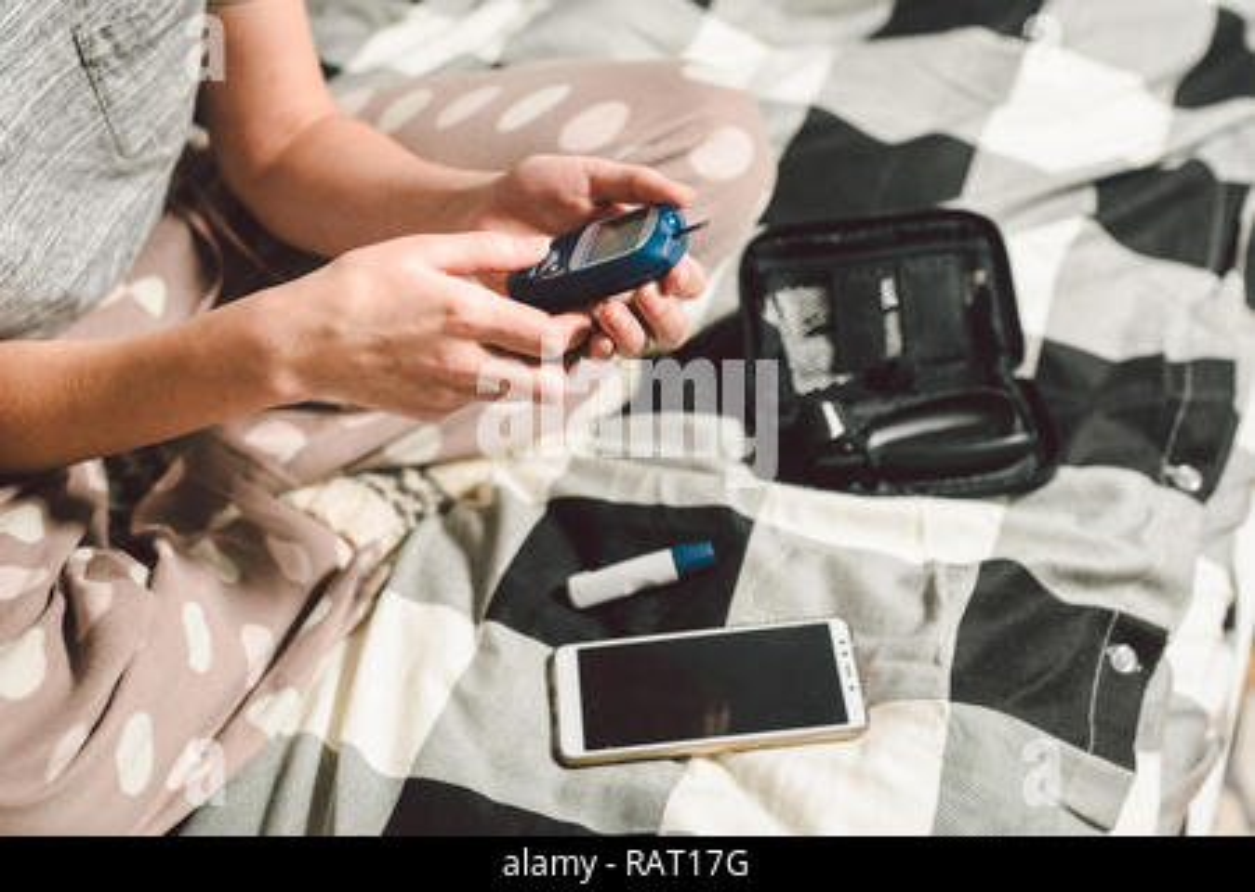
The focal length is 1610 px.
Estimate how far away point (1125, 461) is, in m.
0.83
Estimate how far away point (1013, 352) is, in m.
0.87
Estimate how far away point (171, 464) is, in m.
0.84
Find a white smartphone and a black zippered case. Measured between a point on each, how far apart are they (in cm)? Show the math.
White smartphone: at (706, 692), depth ~ 76.2 cm
Black zippered case: at (896, 355), depth ~ 86.6 cm
Offset across the image ~ 19.7 cm
Depth offset = 86.6 - 76.2 = 10.4 cm
Total distance = sqrt(offset across the image**2 + depth offset**2) = sqrt(19.7**2 + 10.4**2) = 22.3 cm
